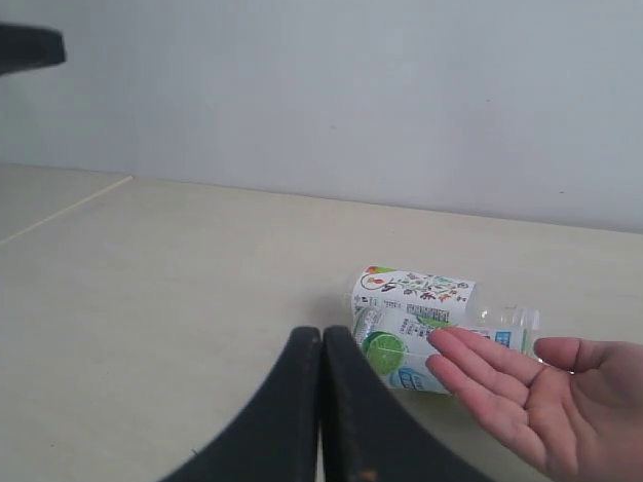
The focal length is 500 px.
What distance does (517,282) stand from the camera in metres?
0.58

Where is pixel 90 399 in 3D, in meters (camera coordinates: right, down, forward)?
(-0.230, 0.157, 0.514)

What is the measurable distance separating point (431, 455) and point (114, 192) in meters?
1.02

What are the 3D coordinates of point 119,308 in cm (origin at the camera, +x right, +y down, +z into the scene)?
(-25.5, 8.5, 64.5)

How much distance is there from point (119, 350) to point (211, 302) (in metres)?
0.12

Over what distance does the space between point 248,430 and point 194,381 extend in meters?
0.47

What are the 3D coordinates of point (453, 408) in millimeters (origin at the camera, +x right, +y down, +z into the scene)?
(113, 143, 443)

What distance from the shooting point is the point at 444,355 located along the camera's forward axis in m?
0.35

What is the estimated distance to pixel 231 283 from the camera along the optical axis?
2.167ft

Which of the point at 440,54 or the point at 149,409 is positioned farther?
the point at 440,54

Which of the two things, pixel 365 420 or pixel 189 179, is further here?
pixel 189 179

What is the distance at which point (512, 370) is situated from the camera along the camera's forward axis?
33.0cm

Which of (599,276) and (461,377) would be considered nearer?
(461,377)

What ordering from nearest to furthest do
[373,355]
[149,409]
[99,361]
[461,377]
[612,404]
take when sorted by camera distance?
[612,404], [461,377], [373,355], [149,409], [99,361]

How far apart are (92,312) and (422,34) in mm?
544

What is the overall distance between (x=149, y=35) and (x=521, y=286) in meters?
0.70

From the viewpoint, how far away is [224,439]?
73 mm

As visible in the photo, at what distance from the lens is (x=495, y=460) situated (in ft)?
1.30

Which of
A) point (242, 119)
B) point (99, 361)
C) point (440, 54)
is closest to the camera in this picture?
point (99, 361)

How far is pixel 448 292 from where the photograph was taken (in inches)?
18.92

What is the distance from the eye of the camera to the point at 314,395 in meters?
0.09

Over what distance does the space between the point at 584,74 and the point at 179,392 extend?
559 millimetres

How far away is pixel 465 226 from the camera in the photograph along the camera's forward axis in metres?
0.70
